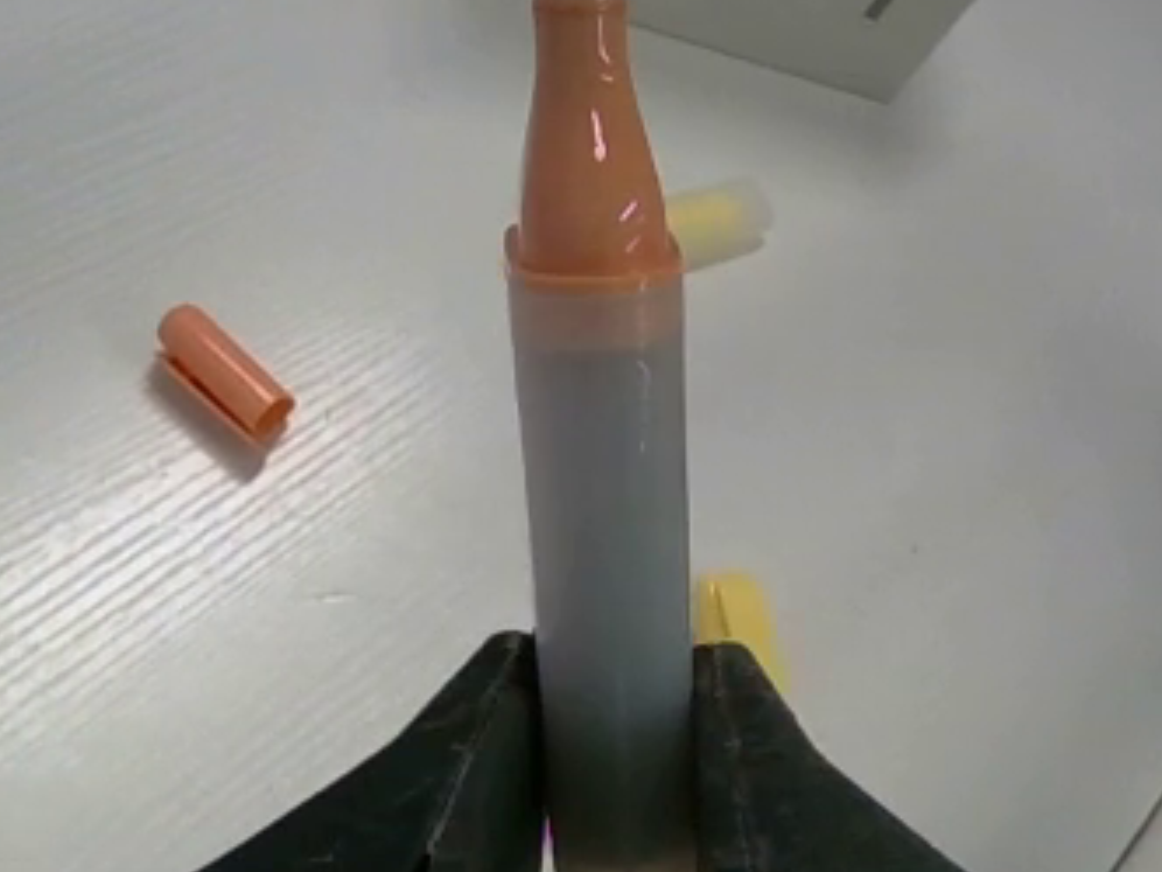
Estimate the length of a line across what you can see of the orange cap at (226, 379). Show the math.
Real span ≈ 4.5 cm
Edges: (161, 319), (281, 430)
Span in pixels = √((281 − 161)² + (430 − 319)²) = 163 px
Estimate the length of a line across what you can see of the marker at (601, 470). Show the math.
Real span ≈ 1.3 cm
Edges: (526, 476), (683, 464)
Span in pixels = √((683 − 526)² + (476 − 464)²) = 157 px
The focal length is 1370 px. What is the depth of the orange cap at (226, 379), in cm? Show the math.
Distance = focal length × real span / span in pixels = 1370 × 4.5 / 163 = 37.8 cm
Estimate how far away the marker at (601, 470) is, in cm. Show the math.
Distance = focal length × real span / span in pixels = 1370 × 1.3 / 157 = 11.3 cm
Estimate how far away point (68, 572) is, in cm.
35.2
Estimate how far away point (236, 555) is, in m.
0.37
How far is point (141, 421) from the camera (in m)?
0.38
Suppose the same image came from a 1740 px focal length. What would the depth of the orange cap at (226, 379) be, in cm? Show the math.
Distance = focal length × real span / span in pixels = 1740 × 4.5 / 163 = 48.0 cm
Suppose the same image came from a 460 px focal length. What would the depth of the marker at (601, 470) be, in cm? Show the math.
Distance = focal length × real span / span in pixels = 460 × 1.3 / 157 = 3.8 cm
